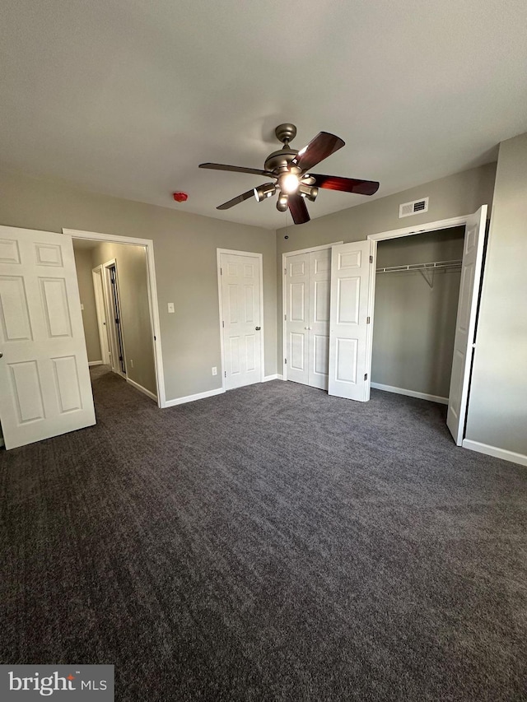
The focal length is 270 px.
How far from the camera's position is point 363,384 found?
3725mm

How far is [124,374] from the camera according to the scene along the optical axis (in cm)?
528

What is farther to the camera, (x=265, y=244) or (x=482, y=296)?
(x=265, y=244)

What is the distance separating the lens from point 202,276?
3.94 m

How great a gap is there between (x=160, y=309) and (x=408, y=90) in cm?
314

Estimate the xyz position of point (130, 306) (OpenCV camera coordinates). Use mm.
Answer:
(-2159, -722, 4461)

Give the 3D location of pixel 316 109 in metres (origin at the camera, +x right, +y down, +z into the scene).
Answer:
(0.35, -1.59, 1.81)

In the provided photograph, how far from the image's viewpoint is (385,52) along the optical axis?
1419mm

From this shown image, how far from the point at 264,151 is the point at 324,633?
3077 millimetres

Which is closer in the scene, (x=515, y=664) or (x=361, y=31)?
(x=515, y=664)

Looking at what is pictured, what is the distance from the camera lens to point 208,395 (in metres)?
4.18

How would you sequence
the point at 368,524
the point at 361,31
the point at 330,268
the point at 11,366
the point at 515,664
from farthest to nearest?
the point at 330,268 → the point at 11,366 → the point at 368,524 → the point at 361,31 → the point at 515,664

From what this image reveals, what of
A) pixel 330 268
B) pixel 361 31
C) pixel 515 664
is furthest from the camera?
pixel 330 268

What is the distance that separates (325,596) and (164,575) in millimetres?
828

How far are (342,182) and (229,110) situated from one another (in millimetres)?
872

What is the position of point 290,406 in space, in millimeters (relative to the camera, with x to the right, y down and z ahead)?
(362, 746, 3717)

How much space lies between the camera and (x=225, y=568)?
4.84ft

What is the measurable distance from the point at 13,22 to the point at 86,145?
3.15 feet

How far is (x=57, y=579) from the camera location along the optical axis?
1.42 m

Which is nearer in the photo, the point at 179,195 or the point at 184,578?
the point at 184,578

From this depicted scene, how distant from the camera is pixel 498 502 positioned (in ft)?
6.29

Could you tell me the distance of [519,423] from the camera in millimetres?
2338

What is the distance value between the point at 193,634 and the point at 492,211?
3435 mm
